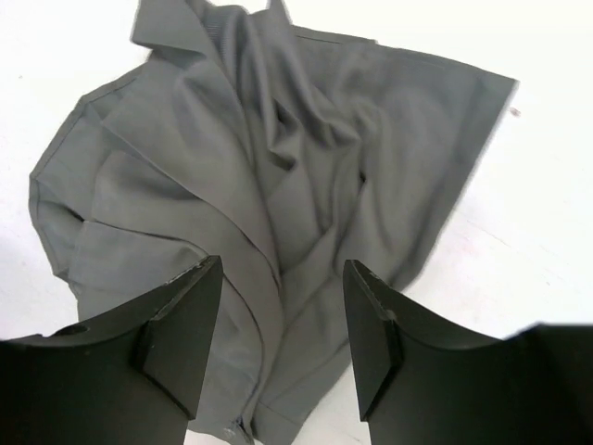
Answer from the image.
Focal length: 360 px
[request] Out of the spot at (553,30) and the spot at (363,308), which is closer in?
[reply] The spot at (363,308)
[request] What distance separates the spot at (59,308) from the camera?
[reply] 14.3 inches
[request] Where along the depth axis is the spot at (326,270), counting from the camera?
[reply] 11.6 inches
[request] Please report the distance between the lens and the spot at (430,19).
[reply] 11.5 inches
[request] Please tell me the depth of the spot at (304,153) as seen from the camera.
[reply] 11.4 inches
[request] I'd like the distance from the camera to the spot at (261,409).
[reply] 13.2 inches
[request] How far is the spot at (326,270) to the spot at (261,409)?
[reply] 6.0 inches
